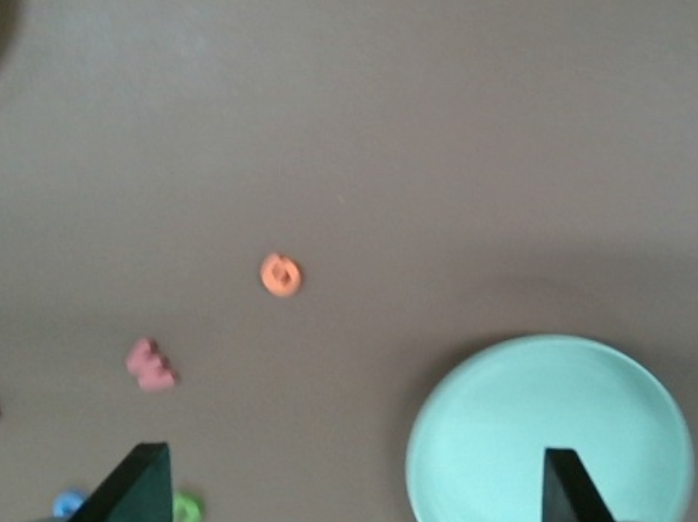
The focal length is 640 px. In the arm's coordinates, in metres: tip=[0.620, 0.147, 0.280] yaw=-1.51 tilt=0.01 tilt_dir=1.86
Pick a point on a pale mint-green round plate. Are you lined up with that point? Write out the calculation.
Pale mint-green round plate: at (525, 396)
Where the gripper would land: (389, 269)
Gap right in the image ≈ 0.095 m
Gap up in the image ≈ -0.094 m
Image right, in the arm's axes = (cos(yaw), sin(yaw)) = (cos(-1.51), sin(-1.51)) = (0.061, -0.998)
Image up, in the arm's axes = (-sin(yaw), cos(yaw)) = (0.998, 0.061)
Move = gap right * image right + gap up * image up = 0.095 * (0.061, -0.998) + (-0.094) * (0.998, 0.061) = (-0.088, -0.101) m
New position = tip + move = (0.620, 0.147) + (-0.088, -0.101) = (0.532, 0.046) m
Distance to move = sqrt((-0.088)^2 + (-0.101)^2) = 0.134 m
Lined up (within 0.02 m)? 0.134 >= 0.02, so no
